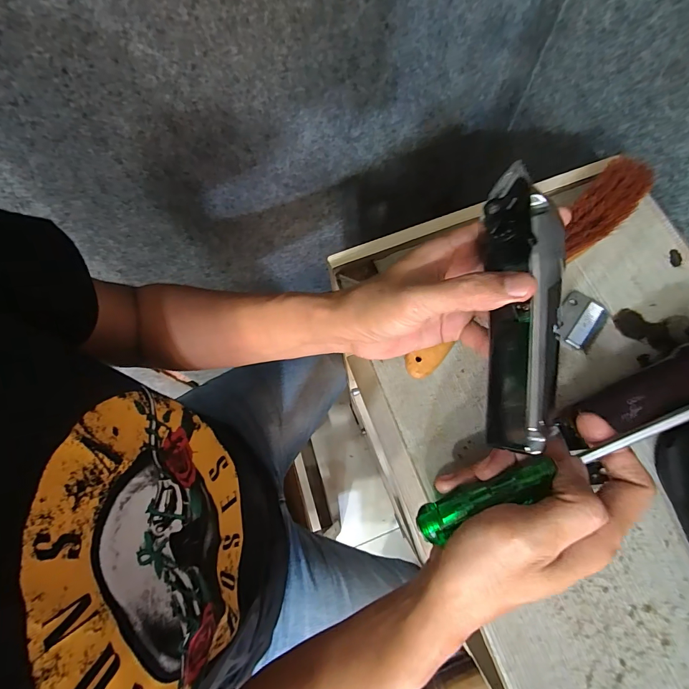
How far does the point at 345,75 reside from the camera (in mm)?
427

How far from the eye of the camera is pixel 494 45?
47.0 cm

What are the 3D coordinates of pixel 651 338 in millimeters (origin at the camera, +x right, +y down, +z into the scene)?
(256, -5, 304)

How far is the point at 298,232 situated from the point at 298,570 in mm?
541

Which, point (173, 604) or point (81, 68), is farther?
point (81, 68)

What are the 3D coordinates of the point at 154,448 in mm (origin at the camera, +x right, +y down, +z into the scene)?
(-154, 84, 305)

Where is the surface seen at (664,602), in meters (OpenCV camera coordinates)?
(0.219, 0.176, 0.247)

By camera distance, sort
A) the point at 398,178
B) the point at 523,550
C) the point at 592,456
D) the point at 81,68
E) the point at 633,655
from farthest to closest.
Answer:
the point at 398,178, the point at 81,68, the point at 633,655, the point at 592,456, the point at 523,550

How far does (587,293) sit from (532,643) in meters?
0.269

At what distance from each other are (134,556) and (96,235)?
422mm

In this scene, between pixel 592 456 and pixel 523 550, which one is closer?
pixel 523 550

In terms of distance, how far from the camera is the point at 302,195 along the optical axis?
22.62 inches

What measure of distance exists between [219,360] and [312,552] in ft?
1.258

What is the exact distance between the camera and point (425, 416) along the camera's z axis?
0.294 meters

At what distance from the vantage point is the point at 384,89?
0.464 metres

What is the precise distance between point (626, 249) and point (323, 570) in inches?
22.19

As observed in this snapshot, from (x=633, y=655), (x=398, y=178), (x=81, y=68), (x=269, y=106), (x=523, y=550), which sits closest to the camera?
(x=523, y=550)

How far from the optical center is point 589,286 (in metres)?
0.319

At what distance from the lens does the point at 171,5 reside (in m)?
0.318

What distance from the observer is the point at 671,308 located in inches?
12.19

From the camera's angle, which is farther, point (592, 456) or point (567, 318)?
point (567, 318)

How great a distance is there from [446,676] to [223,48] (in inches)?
37.34

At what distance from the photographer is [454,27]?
427 millimetres
